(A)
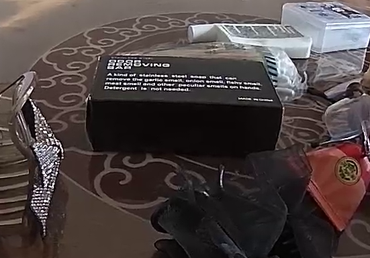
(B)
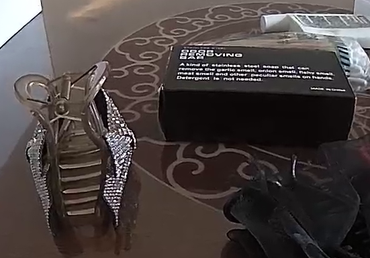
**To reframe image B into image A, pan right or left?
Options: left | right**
right

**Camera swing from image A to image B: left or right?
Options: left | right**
left

